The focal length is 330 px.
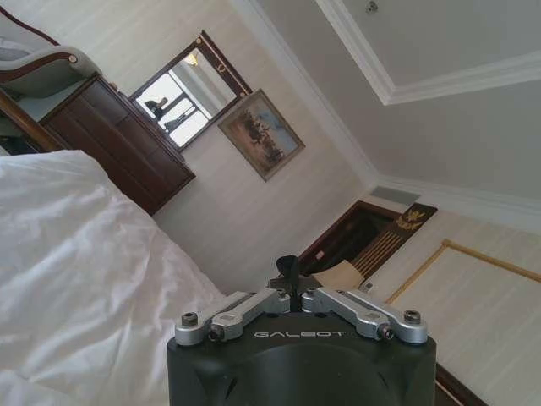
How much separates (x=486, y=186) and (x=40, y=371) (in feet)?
9.73

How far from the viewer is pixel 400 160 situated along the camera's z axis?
331.7cm

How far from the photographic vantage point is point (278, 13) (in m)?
3.03

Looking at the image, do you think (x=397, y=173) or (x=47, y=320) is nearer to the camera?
(x=47, y=320)

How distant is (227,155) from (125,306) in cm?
281.4

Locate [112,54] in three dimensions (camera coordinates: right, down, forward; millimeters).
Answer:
(-1434, -1370, 2963)

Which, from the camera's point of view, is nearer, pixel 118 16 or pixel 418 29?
pixel 418 29

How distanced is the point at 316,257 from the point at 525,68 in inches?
101.36

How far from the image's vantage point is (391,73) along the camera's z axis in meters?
2.65

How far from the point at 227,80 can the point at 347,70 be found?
115.1 cm

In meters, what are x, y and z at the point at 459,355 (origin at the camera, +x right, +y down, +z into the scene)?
(1.084, 0.858, 1.910)

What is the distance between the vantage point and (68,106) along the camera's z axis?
101.45 inches

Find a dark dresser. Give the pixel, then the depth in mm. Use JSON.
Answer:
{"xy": [119, 139], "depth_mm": 2732}

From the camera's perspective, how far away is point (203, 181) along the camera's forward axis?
11.275 ft

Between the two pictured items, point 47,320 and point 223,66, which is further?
point 223,66

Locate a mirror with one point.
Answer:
(182, 105)

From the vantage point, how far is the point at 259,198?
364.3 centimetres

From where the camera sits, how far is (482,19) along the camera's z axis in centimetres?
178.5

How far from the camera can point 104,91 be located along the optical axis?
263.5cm
